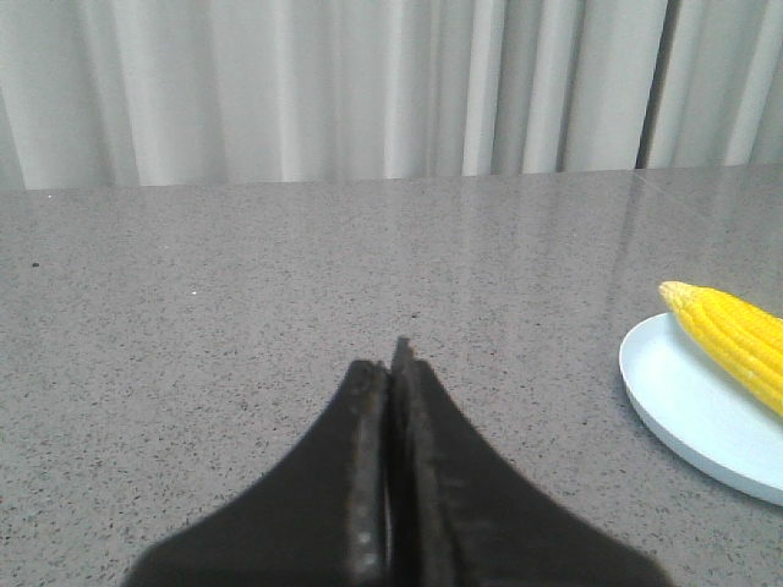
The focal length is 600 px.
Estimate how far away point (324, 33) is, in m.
0.71
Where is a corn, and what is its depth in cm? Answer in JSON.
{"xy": [735, 330], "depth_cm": 39.0}
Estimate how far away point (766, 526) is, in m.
0.31
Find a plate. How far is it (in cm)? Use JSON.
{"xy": [691, 404], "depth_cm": 38.8}
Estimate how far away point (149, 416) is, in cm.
37.8
